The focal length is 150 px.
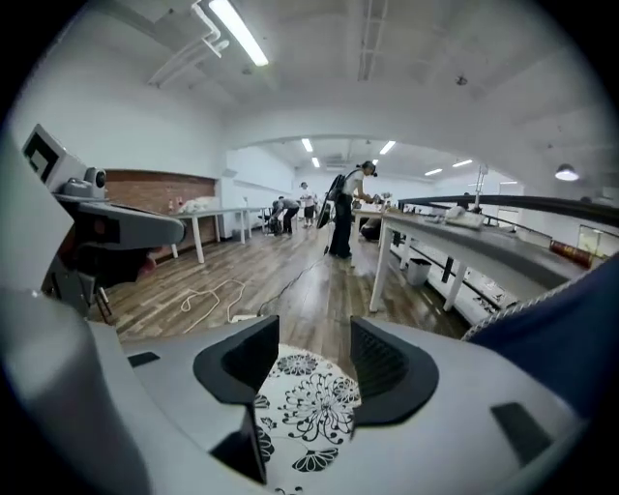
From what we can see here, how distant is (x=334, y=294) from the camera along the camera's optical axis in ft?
4.289

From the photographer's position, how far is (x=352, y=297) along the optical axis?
4.136ft

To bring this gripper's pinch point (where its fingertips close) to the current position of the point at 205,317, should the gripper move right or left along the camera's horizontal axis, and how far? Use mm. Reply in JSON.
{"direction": "left", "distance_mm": 807}

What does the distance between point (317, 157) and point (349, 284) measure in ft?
19.139

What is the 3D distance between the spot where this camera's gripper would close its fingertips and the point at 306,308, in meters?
1.095

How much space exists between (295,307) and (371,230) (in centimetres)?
285.0

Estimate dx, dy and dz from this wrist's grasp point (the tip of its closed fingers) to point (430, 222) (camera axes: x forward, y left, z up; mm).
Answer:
(369, -469, 139)

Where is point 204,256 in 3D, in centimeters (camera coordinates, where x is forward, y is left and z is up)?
(210.1, 178.4, -19.5)

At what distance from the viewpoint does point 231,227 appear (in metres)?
3.197

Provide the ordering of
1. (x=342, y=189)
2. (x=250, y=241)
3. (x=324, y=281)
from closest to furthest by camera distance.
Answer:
1. (x=324, y=281)
2. (x=342, y=189)
3. (x=250, y=241)

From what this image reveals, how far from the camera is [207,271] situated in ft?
5.356

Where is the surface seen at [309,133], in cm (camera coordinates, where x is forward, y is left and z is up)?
(230.4, 5.9, 203.9)

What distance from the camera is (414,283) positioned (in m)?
1.395

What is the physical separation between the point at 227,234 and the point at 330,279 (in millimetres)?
2708

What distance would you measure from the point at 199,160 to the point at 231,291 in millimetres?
2592

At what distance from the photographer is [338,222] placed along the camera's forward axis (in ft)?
6.857

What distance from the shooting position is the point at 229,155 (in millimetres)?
2637

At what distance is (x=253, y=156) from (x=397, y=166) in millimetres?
5271

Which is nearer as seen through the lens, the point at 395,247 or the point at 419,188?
the point at 395,247

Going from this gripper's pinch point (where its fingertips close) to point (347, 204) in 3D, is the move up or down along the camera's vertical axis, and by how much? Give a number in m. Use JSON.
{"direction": "up", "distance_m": 0.609}

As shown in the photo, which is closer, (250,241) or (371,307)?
(371,307)

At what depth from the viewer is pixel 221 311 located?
98.9 centimetres

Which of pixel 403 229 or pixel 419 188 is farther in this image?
pixel 419 188

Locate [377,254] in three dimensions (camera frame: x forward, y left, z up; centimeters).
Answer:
(244.0, -115.0, -17.3)

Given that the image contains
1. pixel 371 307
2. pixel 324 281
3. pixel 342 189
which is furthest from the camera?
pixel 342 189

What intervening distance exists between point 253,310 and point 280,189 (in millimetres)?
5426

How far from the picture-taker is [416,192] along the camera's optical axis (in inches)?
199.80
